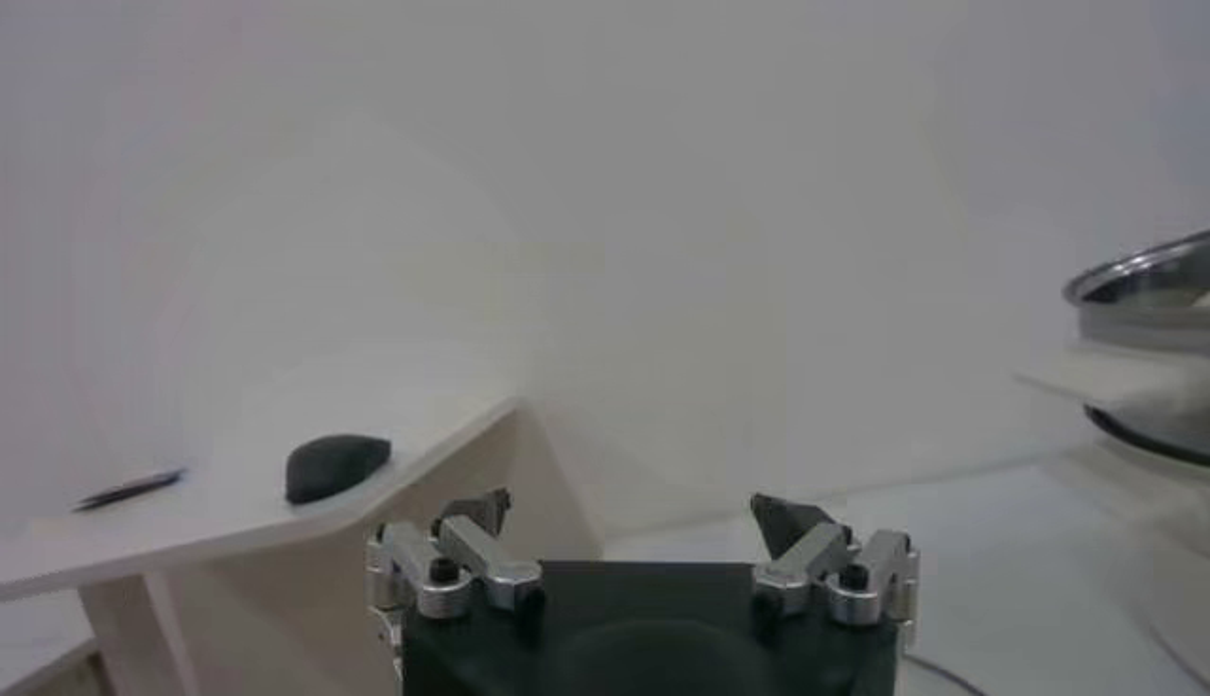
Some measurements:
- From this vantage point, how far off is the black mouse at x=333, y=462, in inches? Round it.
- 19 in
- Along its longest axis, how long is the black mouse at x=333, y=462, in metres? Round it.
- 0.09 m
